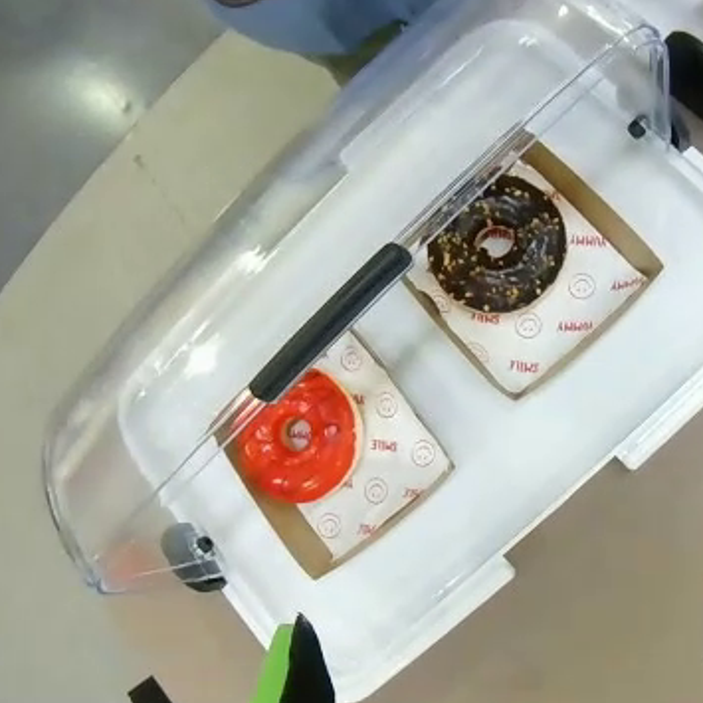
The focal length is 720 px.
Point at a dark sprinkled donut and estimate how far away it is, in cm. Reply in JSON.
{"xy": [515, 212], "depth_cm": 46.5}
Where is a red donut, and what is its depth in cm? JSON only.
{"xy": [300, 448], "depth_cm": 49.0}
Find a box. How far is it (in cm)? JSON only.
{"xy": [634, 260], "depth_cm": 46.1}
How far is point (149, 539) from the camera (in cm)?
52.8
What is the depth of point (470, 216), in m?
0.471
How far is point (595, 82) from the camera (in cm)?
45.6
